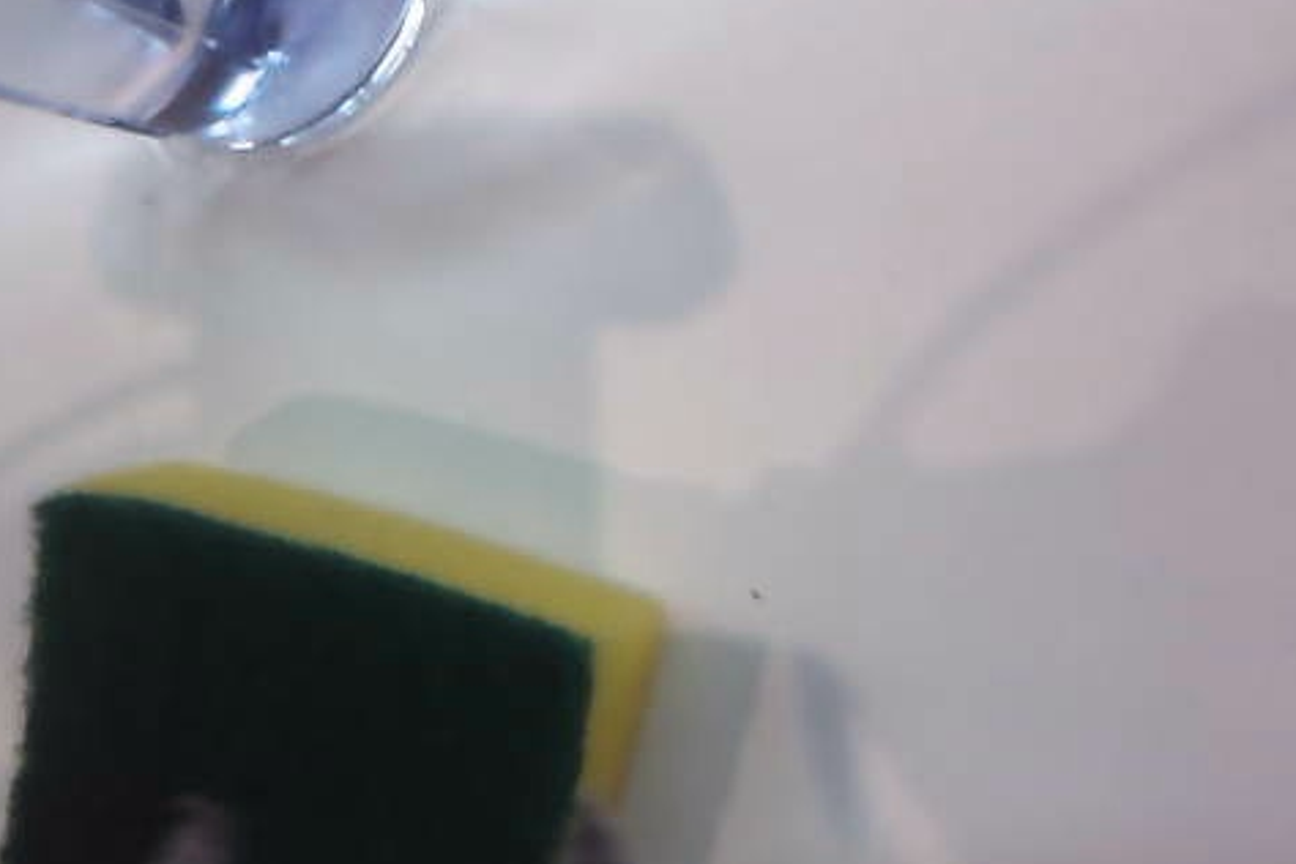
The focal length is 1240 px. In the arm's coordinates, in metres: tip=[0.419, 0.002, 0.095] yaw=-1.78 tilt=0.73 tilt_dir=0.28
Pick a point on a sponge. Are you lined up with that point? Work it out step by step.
Sponge: at (321, 750)
Where the gripper would land if lowered straight down: (562, 728)
Error right in the picture ≈ -0.028 m
Error up in the picture ≈ -0.005 m
Picture right, in the arm's axes = (cos(yaw), sin(yaw)) = (cos(-1.78), sin(-1.78)) = (-0.208, -0.978)
Picture up, in the arm's axes = (-sin(yaw), cos(yaw)) = (0.978, -0.208)
Move = error right * picture right + error up * picture up = -0.028 * (-0.208, -0.978) + (-0.005) * (0.978, -0.208) = (0.001, 0.028) m
Goal = tip + move = (0.419, 0.002) + (0.001, 0.028) = (0.420, 0.030) m
Length of the move = sqrt(0.001^2 + 0.028^2) = 0.028 m
Lined up (within 0.02 m)? 0.028 >= 0.02, so no
